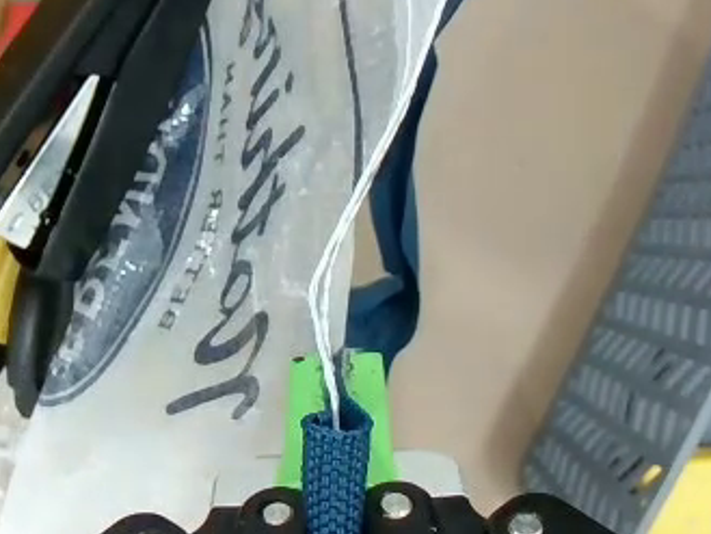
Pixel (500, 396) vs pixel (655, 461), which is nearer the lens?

Pixel (655, 461)

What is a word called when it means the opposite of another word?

It is called an antonym.

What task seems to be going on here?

Handling a woven blue cord or sleeve

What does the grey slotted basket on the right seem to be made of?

Plastic

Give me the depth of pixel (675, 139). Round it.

37 centimetres

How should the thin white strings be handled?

Move them gently and keep them slack so they don't snag or tangle.

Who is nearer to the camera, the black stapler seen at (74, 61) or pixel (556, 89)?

The black stapler seen at (74, 61)

